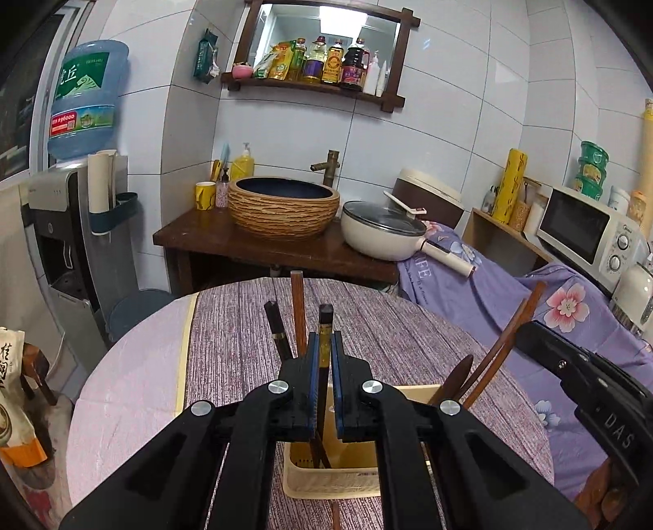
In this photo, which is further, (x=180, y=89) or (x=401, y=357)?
(x=180, y=89)

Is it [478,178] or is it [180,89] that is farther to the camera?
[478,178]

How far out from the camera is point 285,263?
707mm

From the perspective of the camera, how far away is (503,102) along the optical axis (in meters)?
0.797

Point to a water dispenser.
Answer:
(69, 228)

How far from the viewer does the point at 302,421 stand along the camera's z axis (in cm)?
6.5

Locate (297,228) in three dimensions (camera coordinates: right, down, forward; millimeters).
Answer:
(-85, -136, 726)

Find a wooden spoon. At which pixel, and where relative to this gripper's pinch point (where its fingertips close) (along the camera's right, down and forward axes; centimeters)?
[457,377], offset (10.7, 5.0, 4.2)

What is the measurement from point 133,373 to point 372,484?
34.5 centimetres

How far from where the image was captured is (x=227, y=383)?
31.2 cm

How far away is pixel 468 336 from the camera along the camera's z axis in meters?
0.499

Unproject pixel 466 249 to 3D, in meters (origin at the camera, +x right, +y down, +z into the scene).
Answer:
(0.452, -0.080, 0.719)

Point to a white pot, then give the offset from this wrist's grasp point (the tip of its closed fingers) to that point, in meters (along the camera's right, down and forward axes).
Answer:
(382,235), offset (0.159, -0.146, 0.564)

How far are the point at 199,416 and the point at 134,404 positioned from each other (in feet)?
1.007

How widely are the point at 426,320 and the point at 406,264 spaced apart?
273 mm

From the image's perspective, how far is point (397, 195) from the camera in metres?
0.918

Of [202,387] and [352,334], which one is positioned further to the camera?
[352,334]

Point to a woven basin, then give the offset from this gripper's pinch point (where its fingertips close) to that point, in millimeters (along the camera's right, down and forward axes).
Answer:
(284, 210), offset (-117, -212, 545)

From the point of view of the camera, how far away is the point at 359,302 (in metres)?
0.553

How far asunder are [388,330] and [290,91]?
0.991 meters

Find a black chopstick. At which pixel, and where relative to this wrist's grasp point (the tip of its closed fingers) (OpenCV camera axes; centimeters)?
[325,326], offset (0.0, -0.9, -0.7)

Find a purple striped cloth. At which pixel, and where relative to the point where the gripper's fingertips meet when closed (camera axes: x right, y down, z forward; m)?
[388,326], offset (0.127, 0.073, 0.365)

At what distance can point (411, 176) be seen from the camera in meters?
0.854
